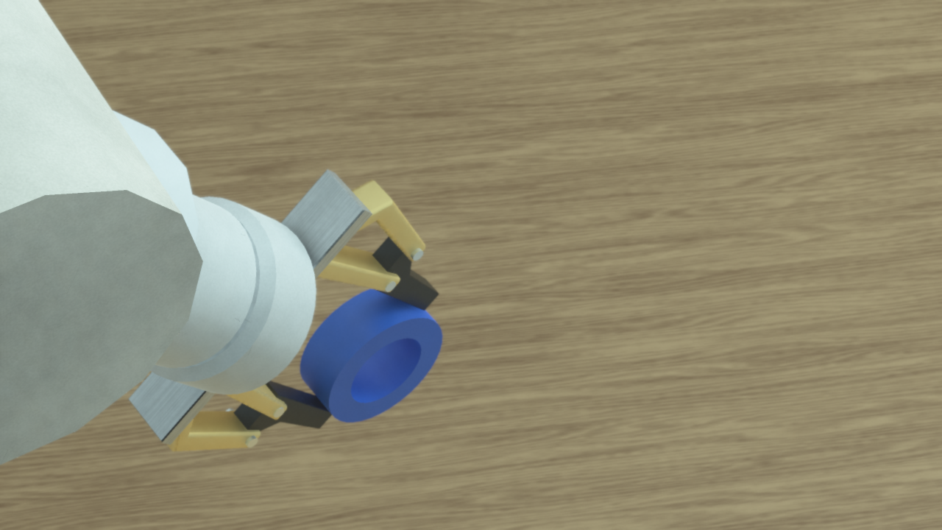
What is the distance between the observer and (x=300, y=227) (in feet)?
2.475

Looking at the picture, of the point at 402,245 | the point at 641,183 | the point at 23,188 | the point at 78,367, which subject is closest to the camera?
the point at 23,188

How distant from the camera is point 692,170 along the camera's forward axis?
2252mm

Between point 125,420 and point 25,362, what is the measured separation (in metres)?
1.433

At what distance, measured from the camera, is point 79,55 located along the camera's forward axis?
90.10 inches

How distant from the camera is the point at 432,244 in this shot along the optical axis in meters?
2.169

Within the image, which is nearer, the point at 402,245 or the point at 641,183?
the point at 402,245

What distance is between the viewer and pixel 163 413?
76.4 cm

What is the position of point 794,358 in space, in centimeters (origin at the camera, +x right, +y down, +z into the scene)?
(30.7, 8.9, 211.5)

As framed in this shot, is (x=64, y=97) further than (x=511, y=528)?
No

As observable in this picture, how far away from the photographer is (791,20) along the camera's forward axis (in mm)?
2395

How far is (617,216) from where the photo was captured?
7.244 ft

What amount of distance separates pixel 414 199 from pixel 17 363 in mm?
1606

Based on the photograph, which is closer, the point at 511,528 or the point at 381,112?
the point at 511,528

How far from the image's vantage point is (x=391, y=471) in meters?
2.004

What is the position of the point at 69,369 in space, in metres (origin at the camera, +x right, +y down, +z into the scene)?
(-0.111, 0.029, 0.615)

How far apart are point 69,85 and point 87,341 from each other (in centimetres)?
7.0

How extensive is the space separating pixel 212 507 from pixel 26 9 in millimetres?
1380

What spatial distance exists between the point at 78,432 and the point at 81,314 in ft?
4.705

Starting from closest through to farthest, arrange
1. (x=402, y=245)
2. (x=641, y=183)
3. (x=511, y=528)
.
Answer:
(x=402, y=245) < (x=511, y=528) < (x=641, y=183)

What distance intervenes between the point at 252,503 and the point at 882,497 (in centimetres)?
57.0

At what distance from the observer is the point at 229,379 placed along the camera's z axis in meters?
0.730

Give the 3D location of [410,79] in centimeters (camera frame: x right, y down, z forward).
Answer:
(-6.3, -19.1, 230.1)
